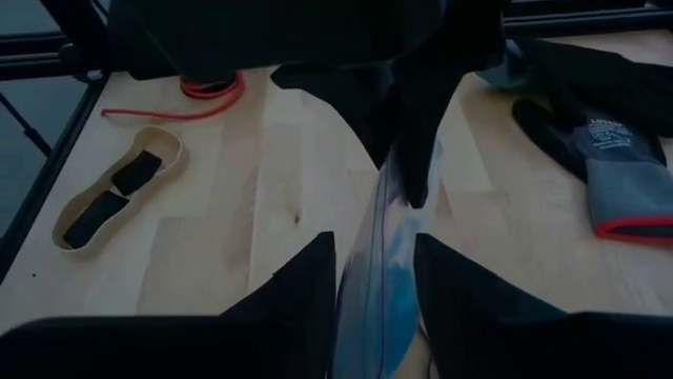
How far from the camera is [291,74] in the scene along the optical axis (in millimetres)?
108

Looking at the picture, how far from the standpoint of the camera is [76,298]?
0.266 meters

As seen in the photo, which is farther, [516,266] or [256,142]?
[256,142]

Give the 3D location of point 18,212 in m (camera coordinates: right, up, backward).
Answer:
(-0.300, -0.019, -0.316)

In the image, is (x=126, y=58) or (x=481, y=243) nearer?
(x=126, y=58)

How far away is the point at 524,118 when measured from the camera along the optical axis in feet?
1.144

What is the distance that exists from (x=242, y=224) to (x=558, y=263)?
0.259m

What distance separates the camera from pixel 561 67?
335 mm

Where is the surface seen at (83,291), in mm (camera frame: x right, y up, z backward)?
(-204, -79, -269)

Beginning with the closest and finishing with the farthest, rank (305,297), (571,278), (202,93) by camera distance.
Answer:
1. (305,297)
2. (571,278)
3. (202,93)

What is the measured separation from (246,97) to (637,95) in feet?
1.322

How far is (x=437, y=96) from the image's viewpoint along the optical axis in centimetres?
10.5

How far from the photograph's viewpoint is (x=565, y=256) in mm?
267

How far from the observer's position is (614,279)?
25.5 cm

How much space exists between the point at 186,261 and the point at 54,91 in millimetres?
322

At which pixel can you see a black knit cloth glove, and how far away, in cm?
(599, 147), 31.1 cm

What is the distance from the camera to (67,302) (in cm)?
26.4

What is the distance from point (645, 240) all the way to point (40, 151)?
0.573 m
